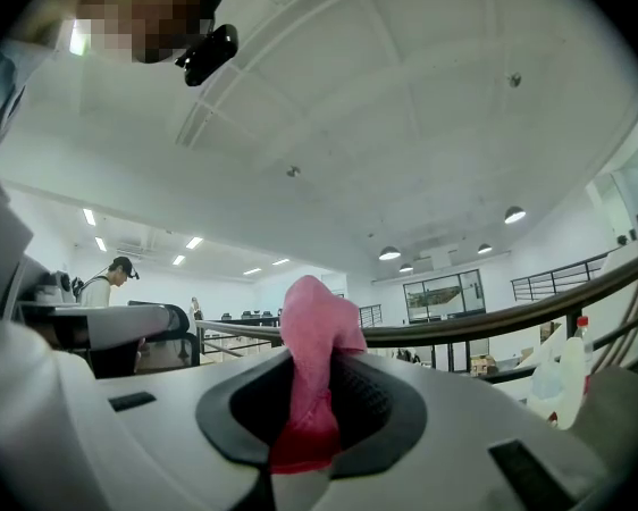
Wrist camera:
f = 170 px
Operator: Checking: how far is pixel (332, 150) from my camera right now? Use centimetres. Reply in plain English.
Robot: Pixel (332, 150) lies at roughly 277.8 cm from the camera.
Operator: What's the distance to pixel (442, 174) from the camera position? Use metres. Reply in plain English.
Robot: The camera sees pixel (442, 174) at a depth of 3.267 m.
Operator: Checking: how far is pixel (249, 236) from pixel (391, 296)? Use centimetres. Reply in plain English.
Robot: The direct distance between pixel (249, 236) and pixel (391, 296) works out to 697.5 cm.
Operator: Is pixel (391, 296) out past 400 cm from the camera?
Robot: yes
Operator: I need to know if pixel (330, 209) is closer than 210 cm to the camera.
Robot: no
